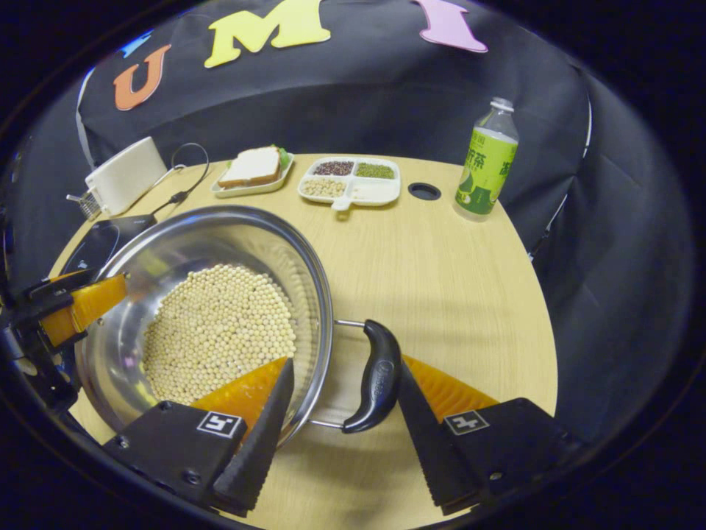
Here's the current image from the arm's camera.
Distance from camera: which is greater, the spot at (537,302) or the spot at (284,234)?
The spot at (537,302).
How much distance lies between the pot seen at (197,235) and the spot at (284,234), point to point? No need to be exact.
About 12 centimetres.
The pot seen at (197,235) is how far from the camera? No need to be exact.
About 22 centimetres.
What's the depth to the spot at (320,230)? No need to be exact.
About 31 centimetres.
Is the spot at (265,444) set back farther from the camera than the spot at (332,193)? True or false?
False.
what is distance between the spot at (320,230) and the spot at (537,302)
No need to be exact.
About 31 centimetres.
